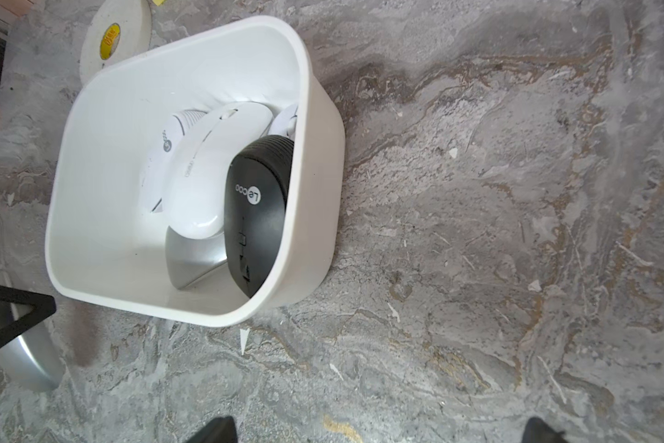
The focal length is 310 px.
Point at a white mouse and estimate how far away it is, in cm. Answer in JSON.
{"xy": [229, 127], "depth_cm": 21.6}
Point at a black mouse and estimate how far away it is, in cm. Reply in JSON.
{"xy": [257, 182], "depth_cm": 17.0}
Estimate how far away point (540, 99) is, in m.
0.174
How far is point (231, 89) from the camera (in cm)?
23.7
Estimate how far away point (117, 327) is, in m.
0.303
